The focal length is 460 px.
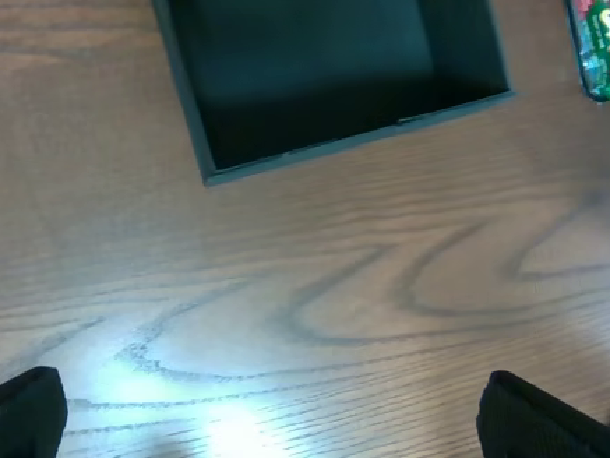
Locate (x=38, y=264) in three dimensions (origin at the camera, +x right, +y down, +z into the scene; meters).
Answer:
(-0.189, 0.025, 0.305)

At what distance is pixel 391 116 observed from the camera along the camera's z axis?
14.11 inches

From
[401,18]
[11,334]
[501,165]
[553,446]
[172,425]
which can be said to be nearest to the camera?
[553,446]

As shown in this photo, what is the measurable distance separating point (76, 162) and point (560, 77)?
1.279 ft

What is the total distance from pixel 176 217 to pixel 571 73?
34.4 centimetres

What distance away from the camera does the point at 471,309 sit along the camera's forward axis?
1.251 ft

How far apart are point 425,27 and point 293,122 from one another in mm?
128

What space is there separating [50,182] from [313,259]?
19.8cm

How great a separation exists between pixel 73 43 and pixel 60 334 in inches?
8.11

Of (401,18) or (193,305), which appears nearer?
(193,305)

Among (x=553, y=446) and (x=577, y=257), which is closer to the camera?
(x=553, y=446)

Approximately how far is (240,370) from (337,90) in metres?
0.225

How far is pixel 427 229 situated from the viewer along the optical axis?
0.370 m

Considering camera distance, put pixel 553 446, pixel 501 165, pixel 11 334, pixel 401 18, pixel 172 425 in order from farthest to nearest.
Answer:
pixel 501 165, pixel 401 18, pixel 172 425, pixel 11 334, pixel 553 446

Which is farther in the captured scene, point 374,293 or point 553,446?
point 374,293

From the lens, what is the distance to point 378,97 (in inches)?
14.00

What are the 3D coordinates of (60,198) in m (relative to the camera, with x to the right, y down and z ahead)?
(-0.173, -0.021, 0.307)

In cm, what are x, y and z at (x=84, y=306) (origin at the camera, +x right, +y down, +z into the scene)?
(-15.9, 5.6, 31.3)

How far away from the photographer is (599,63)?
1.233ft

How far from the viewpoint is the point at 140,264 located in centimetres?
32.1

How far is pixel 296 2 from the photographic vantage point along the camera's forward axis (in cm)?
33.9

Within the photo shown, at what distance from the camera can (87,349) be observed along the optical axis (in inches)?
12.39

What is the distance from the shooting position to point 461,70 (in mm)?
332
